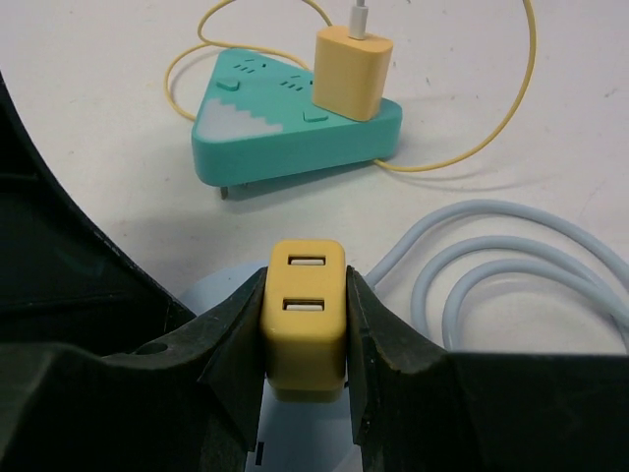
depth from camera for the spot at pixel (x=489, y=454)
(a) 59mm (b) 205mm (c) 32mm (d) 110mm
Answer:
c
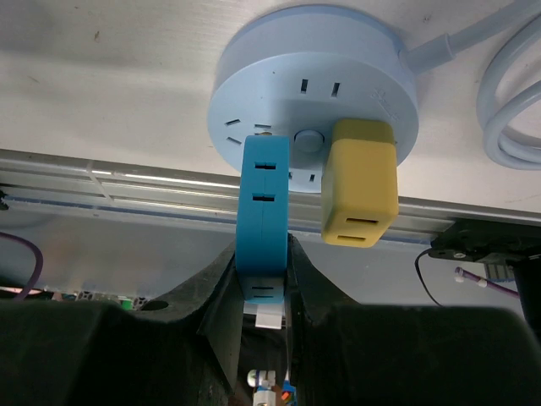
depth from camera for the spot at pixel (x=208, y=154)
(a) 155mm (b) 339mm (c) 105mm (d) 229mm
Answer:
d
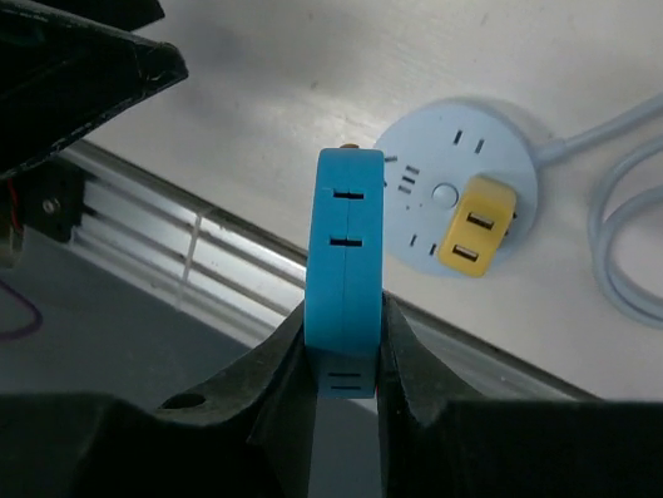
depth from camera for the spot at pixel (x=448, y=279)
(a) 930mm (b) 547mm (c) 322mm
Answer:
c
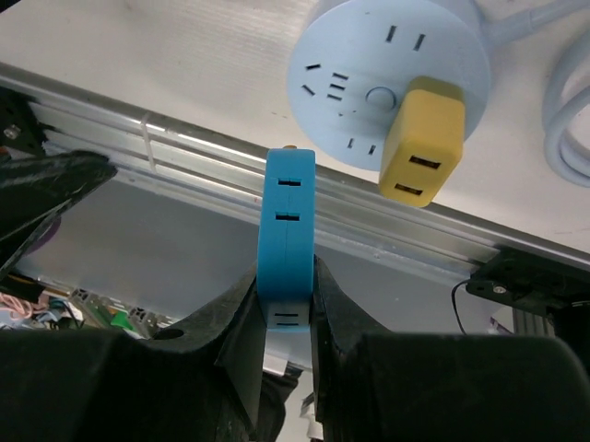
depth from camera for the spot at pixel (x=37, y=372)
(a) 31mm (b) 60mm
Answer:
a
